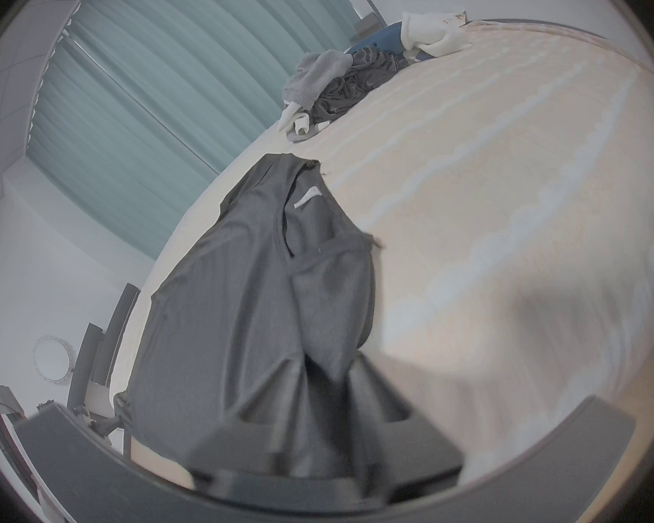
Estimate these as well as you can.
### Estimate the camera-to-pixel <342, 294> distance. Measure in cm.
approx. 12 centimeters

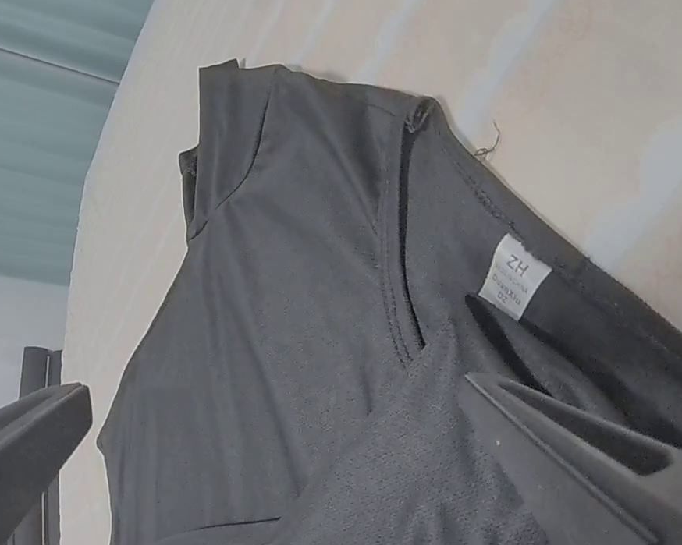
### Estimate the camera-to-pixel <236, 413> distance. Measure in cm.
approx. 26 centimeters

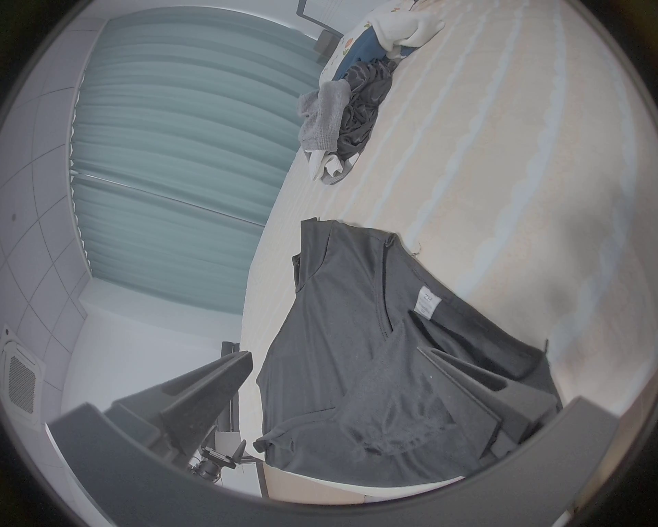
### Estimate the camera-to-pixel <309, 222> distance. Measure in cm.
approx. 37 centimeters

